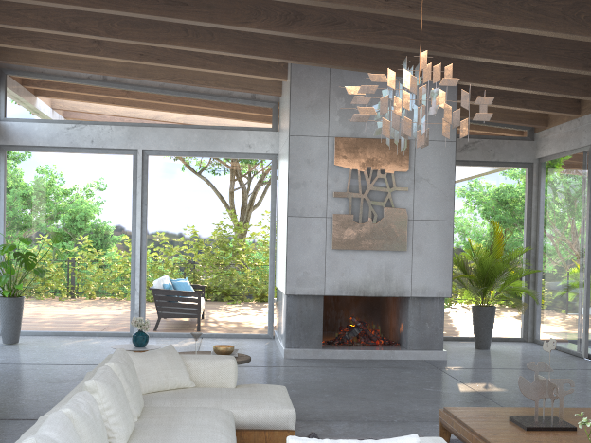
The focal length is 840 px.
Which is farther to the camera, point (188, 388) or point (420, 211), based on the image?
point (420, 211)

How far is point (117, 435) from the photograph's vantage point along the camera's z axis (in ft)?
13.9

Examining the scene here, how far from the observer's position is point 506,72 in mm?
9737

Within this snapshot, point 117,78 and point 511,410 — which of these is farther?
point 117,78

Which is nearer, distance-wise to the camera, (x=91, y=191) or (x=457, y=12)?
(x=457, y=12)

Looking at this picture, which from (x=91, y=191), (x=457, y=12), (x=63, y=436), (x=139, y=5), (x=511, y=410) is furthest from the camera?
(x=91, y=191)

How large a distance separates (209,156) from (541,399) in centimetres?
627

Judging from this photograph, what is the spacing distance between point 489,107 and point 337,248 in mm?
3489

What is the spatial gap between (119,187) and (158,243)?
965 millimetres

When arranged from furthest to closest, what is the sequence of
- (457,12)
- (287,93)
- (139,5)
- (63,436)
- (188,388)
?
(287,93) > (139,5) > (457,12) > (188,388) > (63,436)

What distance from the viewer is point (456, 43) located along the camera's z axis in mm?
8486

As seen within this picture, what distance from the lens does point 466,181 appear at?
12.5 metres

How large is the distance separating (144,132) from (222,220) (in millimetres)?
1651

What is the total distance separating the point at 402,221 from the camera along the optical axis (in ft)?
33.4

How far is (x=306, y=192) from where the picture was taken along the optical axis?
1013 centimetres

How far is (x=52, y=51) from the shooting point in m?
10.4

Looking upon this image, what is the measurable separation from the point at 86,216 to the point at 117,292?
117cm

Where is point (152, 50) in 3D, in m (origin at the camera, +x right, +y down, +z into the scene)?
(-1.75, -2.10, 10.49)

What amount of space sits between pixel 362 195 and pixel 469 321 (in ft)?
11.2

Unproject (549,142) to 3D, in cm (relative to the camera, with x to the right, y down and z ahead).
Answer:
(362, -112, 1198)

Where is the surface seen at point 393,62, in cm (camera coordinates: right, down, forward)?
(111, -180, 963)

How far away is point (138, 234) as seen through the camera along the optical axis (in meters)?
12.0

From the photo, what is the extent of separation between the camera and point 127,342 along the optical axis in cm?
1134
